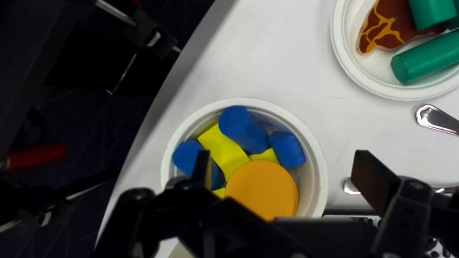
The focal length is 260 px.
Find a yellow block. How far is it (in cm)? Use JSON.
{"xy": [228, 155], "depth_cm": 25.5}
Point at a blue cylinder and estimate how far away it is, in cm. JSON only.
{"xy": [238, 125], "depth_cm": 22.7}
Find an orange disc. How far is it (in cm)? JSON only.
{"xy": [260, 185], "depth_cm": 24.6}
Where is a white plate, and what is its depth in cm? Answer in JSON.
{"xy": [367, 67], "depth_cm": 27.5}
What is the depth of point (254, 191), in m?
0.246
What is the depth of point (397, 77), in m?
0.268
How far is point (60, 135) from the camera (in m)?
1.122
